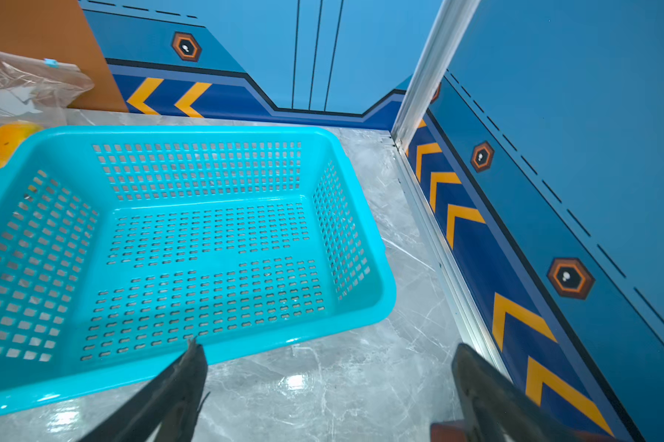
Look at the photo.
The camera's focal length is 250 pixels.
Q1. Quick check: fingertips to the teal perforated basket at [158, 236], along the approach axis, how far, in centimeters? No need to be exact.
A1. 22 centimeters.

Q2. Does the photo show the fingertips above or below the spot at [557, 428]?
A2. Above.

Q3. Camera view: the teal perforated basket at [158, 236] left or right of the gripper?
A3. Left.

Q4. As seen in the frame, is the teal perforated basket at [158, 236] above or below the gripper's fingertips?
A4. Above.

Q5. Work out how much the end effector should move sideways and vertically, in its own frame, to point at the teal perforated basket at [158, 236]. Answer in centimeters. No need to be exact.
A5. Left 23 centimeters, down 8 centimeters.

